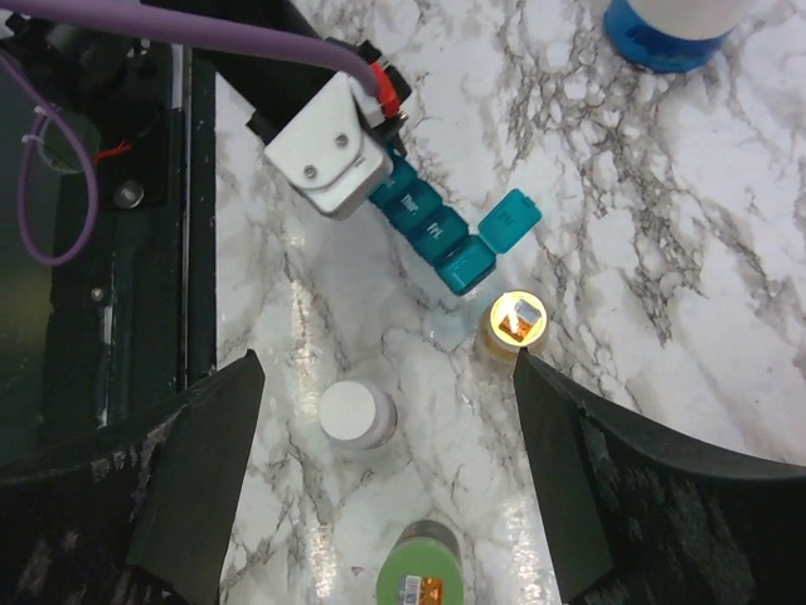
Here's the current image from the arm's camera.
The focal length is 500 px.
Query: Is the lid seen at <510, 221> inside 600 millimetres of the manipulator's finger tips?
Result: yes
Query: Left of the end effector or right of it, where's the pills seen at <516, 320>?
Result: right
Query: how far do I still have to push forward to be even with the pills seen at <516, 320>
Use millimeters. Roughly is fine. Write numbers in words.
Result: one hundred seventeen millimetres
